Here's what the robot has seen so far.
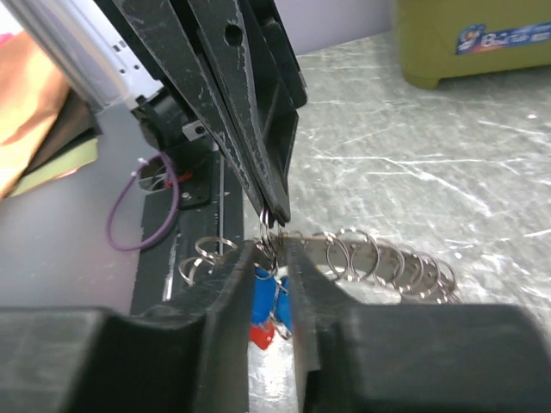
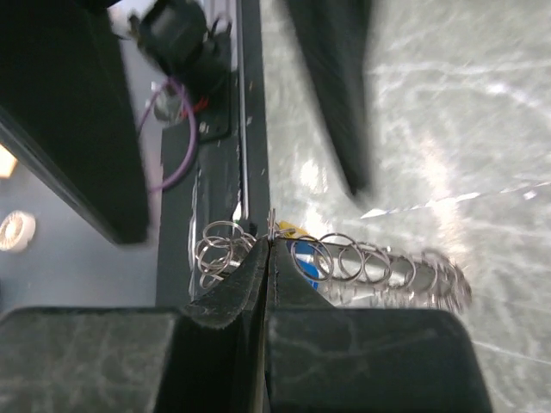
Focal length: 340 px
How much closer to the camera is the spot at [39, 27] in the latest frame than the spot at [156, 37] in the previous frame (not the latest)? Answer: 0.062 meters
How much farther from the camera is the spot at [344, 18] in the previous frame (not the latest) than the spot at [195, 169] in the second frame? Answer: 0.237 meters
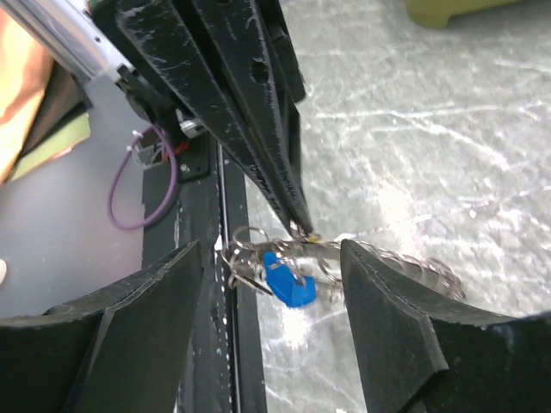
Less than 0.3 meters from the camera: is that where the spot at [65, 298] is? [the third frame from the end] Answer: No
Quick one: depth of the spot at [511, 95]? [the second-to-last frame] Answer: 0.343 meters
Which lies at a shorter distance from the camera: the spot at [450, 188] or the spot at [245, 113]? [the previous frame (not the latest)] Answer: The spot at [450, 188]
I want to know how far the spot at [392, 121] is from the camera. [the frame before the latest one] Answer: 0.382 meters
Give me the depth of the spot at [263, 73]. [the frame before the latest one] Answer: 0.484 meters
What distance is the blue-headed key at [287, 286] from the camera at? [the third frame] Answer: 0.174 meters
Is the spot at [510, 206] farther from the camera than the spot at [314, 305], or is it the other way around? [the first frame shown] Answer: The spot at [510, 206]
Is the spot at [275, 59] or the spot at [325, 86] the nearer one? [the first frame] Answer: The spot at [275, 59]
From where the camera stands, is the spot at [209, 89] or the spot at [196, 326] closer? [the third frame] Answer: The spot at [209, 89]
